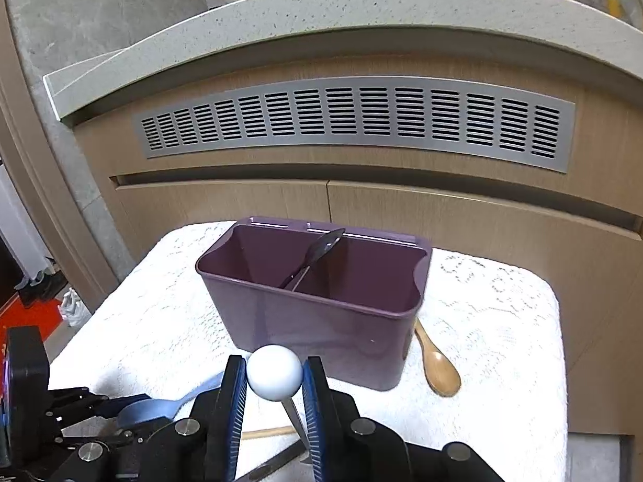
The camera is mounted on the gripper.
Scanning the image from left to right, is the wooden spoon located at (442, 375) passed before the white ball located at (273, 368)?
no
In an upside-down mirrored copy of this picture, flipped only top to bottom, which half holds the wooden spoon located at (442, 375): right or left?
right
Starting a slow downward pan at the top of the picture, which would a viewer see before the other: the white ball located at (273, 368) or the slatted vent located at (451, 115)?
the slatted vent
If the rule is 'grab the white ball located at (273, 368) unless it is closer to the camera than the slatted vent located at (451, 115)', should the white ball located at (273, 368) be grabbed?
no
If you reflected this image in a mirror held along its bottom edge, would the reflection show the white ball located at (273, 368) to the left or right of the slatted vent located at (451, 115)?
left
